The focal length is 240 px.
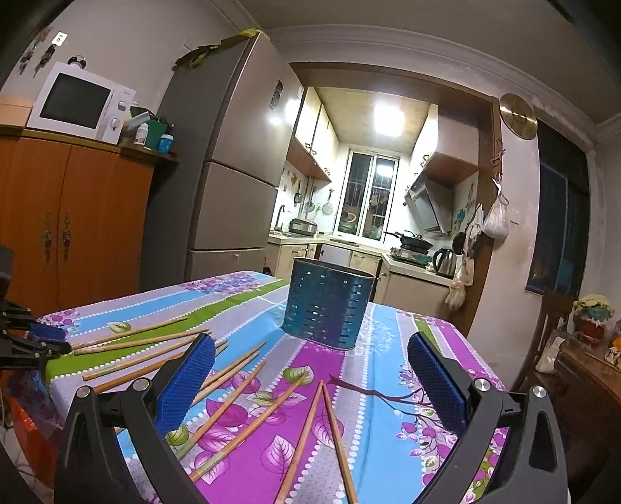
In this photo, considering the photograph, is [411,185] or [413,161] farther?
[413,161]

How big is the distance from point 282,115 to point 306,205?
246.2 cm

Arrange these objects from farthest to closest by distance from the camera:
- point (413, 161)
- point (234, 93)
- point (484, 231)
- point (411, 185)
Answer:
point (413, 161) → point (411, 185) → point (484, 231) → point (234, 93)

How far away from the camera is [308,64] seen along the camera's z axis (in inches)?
49.92

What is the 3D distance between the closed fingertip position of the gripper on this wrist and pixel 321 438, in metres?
0.154

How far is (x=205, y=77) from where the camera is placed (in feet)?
2.602

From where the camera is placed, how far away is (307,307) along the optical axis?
0.422 metres

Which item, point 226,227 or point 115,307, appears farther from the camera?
point 226,227

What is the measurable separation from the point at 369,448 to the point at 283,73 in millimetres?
1414

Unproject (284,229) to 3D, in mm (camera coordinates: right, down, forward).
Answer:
(-326, -454, 3076)

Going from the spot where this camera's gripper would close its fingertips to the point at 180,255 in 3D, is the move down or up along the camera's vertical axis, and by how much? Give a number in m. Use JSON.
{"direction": "up", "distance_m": 0.073}

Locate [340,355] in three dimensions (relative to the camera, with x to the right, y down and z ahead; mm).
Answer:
(53, 155, 386)

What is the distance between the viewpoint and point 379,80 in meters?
1.236

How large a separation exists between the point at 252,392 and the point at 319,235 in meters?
3.132

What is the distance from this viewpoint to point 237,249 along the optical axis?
1.078m

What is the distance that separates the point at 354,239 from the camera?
3506 mm

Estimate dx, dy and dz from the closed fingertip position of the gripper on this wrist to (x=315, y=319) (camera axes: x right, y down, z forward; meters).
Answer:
(0.009, 0.062, 0.290)

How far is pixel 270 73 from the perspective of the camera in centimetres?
86.3

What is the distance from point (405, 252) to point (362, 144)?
6.773 feet

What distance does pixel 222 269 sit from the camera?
1.011 m

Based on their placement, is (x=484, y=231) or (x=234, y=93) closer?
(x=234, y=93)

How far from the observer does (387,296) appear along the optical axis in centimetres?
157.2

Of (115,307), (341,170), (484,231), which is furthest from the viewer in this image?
(341,170)

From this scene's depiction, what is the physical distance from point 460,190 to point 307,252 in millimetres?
1628

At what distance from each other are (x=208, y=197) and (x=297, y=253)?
1320mm

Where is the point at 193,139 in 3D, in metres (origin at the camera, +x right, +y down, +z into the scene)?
(-0.483, -0.522, 0.816)

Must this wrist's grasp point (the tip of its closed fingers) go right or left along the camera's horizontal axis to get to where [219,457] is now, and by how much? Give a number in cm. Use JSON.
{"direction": "left", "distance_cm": 7.7}
